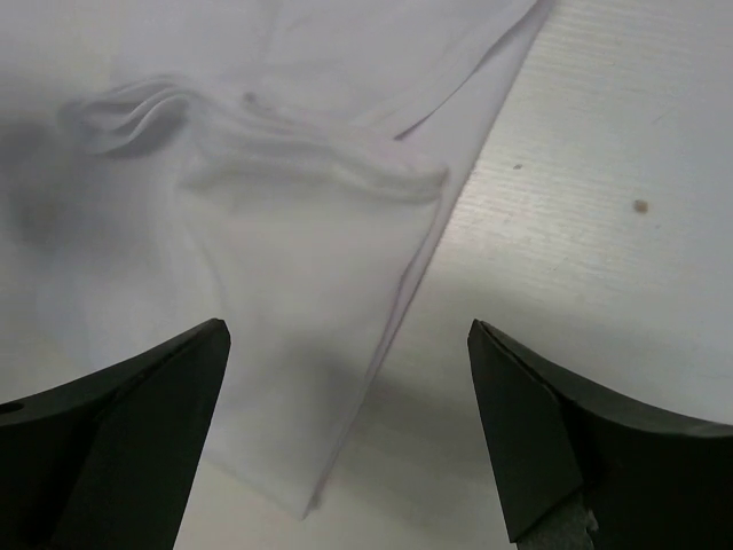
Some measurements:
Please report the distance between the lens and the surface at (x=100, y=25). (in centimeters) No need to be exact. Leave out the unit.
26
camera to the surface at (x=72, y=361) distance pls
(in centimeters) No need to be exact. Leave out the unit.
27
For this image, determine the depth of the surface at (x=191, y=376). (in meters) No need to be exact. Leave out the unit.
0.12
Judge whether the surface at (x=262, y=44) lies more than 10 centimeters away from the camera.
Yes
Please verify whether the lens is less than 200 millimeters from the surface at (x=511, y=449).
Yes
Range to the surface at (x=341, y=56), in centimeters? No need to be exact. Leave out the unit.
23
